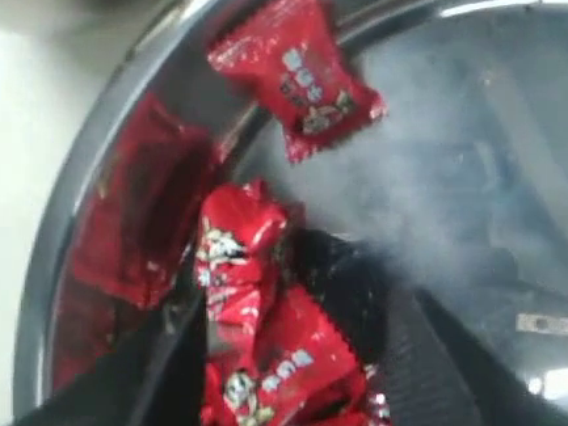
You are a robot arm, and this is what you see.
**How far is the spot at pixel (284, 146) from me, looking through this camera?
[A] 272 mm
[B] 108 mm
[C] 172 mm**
C

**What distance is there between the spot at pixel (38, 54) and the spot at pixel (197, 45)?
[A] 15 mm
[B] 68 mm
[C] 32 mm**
B

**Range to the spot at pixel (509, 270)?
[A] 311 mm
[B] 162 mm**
B

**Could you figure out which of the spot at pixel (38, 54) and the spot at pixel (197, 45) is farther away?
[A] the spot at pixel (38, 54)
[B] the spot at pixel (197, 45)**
A

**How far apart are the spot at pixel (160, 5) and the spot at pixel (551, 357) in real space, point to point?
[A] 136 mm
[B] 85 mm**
A

